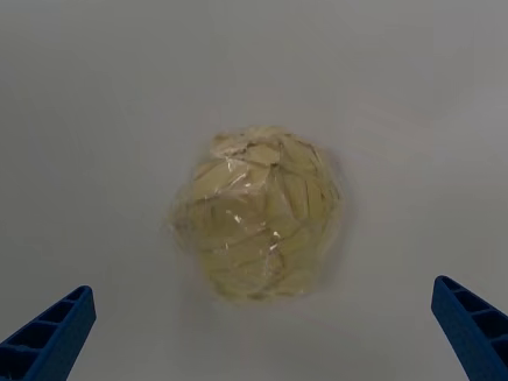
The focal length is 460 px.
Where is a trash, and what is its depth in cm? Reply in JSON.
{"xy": [261, 231], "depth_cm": 14.9}
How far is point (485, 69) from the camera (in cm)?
20.8
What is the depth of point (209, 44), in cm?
21.8
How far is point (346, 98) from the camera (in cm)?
21.1
